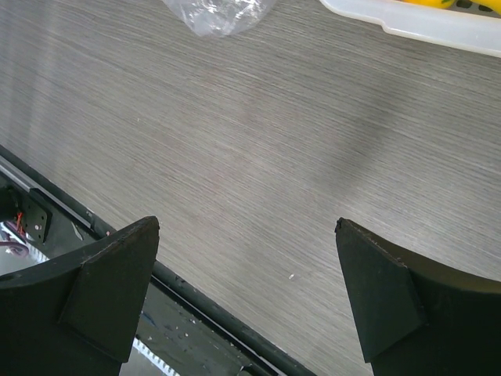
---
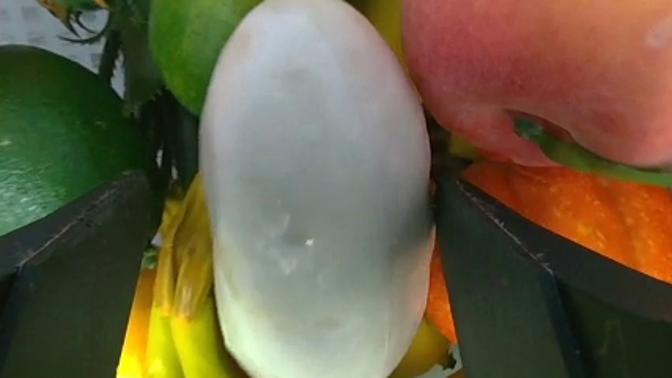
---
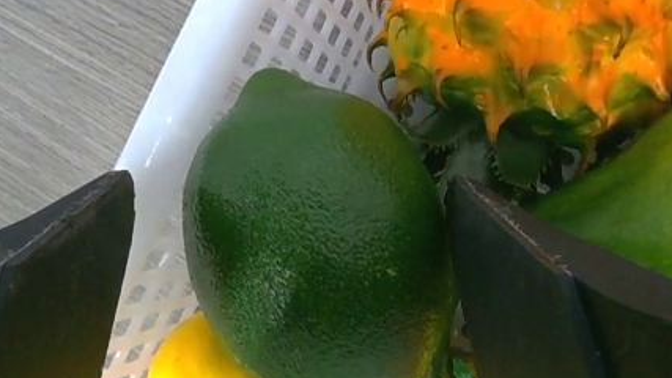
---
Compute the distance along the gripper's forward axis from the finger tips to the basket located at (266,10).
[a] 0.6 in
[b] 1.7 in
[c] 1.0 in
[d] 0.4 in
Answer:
[b] 1.7 in
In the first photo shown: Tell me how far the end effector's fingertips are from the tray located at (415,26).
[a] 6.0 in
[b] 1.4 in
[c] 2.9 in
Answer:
[a] 6.0 in
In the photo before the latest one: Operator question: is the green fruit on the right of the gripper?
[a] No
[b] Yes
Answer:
[a] No
